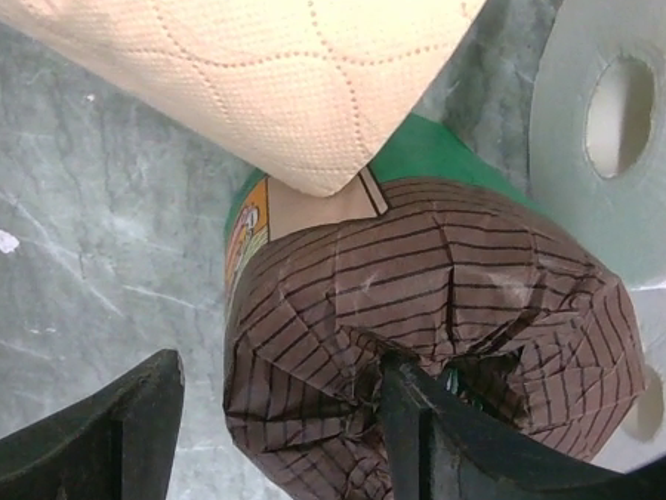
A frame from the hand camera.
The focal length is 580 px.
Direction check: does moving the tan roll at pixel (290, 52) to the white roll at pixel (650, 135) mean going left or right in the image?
right

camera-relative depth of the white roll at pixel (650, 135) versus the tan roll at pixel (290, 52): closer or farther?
farther

